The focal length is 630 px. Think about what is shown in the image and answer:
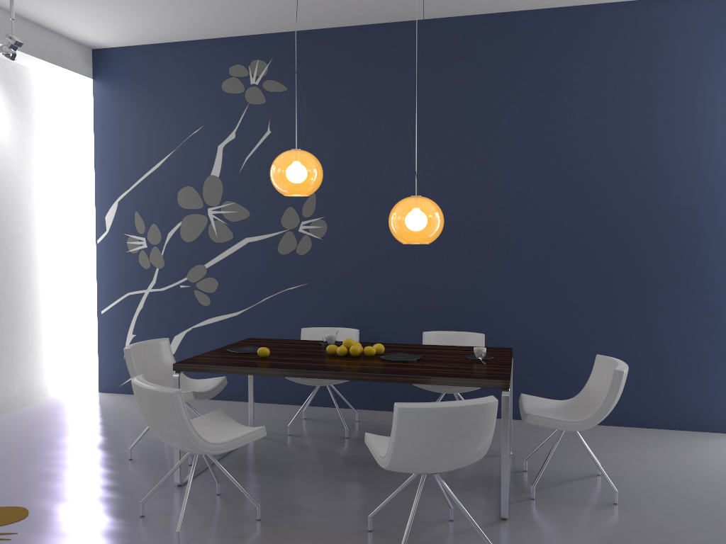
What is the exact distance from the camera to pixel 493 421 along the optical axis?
296cm

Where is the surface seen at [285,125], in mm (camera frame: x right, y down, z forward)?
(-725, -1368, 5873)

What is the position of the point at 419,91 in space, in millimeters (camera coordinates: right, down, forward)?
(498, -1593, 5552)

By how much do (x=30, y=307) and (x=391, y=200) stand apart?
358 cm

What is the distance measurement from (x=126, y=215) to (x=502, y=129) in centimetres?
375

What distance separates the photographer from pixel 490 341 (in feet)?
18.0

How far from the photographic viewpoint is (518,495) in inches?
150

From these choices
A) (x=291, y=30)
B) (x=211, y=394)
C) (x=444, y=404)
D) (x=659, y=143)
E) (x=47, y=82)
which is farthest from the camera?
(x=47, y=82)

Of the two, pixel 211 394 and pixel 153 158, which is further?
pixel 153 158

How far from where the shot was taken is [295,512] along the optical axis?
141 inches

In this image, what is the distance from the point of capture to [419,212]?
390 centimetres

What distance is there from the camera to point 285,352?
432 centimetres

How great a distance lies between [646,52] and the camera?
5087mm

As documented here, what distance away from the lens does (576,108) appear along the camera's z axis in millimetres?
5237

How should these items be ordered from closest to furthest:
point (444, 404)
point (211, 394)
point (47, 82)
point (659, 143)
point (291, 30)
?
point (444, 404), point (211, 394), point (659, 143), point (291, 30), point (47, 82)

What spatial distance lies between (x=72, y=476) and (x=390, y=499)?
2.24 m

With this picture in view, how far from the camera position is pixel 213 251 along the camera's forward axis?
611cm

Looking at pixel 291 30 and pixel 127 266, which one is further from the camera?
pixel 127 266

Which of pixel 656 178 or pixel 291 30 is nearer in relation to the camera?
pixel 656 178

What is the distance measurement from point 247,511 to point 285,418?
192 centimetres

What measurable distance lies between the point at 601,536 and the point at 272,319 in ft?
11.6

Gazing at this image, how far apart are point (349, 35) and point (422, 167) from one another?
54.5 inches

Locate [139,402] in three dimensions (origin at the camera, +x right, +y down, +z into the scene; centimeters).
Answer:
(-117, 68, 329)
